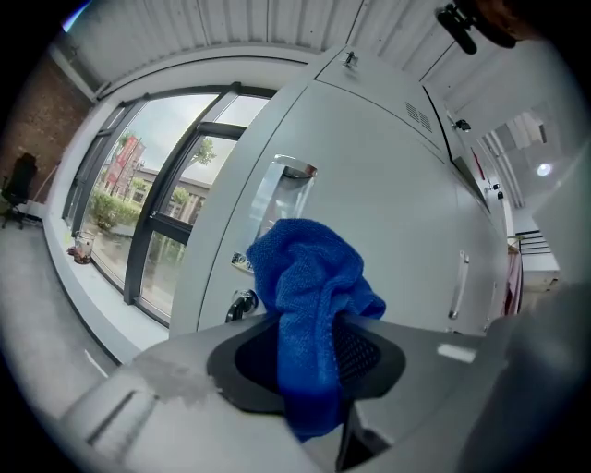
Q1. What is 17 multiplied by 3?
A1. 51

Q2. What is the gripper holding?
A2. A blue cloth

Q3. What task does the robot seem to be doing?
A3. It seems to be wiping down a pale cabinet with a cloth.

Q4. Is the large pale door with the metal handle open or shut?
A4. It looks shut

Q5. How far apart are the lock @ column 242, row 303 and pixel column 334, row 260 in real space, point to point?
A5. roughly 3.0 inches

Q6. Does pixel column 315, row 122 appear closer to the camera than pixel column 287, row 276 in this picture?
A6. nope

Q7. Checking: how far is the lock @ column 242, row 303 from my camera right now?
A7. roughly 3.8 inches

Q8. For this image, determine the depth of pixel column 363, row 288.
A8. roughly 4.1 inches

